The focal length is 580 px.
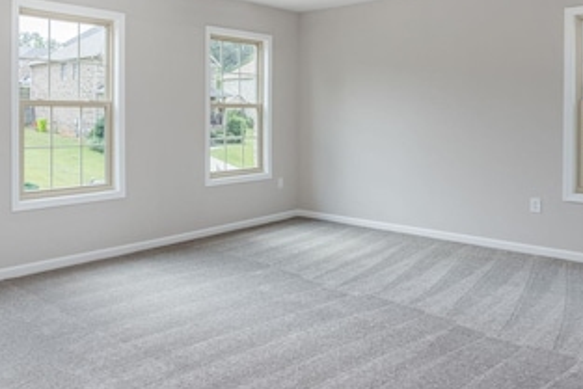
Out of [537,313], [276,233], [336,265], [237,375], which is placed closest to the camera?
[237,375]

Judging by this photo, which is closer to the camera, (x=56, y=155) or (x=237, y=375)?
(x=237, y=375)

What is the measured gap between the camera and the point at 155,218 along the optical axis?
18.1 feet

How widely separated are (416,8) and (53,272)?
14.3ft

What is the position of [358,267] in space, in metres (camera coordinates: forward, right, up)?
(5.05, 0.54, -0.59)

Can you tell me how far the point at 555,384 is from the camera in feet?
10.1

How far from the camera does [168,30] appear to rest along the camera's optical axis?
540 centimetres

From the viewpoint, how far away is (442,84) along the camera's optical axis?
596 centimetres

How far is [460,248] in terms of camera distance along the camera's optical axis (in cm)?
575

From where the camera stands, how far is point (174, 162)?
562 cm

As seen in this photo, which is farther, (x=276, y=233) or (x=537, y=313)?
(x=276, y=233)

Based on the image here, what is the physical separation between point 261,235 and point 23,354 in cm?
329

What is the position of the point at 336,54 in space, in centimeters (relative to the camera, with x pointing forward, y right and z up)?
(669, 50, 163)

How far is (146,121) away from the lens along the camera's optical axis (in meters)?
5.29

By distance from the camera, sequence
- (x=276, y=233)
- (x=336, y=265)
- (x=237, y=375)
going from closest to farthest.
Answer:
(x=237, y=375), (x=336, y=265), (x=276, y=233)

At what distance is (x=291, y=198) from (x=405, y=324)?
355 centimetres

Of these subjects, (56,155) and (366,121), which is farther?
(366,121)

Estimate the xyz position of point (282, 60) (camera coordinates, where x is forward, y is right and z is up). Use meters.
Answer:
(6.82, -0.13, 1.61)

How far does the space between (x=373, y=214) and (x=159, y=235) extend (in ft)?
7.93

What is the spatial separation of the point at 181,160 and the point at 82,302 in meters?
2.10

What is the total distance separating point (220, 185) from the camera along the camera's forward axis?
20.3 ft

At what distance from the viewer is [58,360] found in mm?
3037

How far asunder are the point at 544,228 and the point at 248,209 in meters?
2.93
